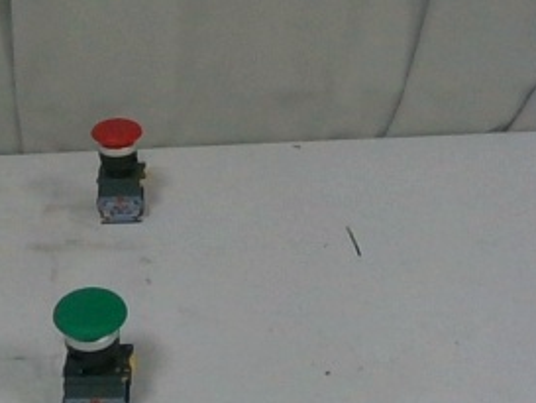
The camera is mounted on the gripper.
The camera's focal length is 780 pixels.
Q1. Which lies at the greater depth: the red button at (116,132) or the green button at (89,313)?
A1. The red button.

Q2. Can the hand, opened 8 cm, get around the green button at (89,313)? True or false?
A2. True.

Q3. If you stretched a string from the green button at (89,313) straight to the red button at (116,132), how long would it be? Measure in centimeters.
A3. About 20.6 cm.

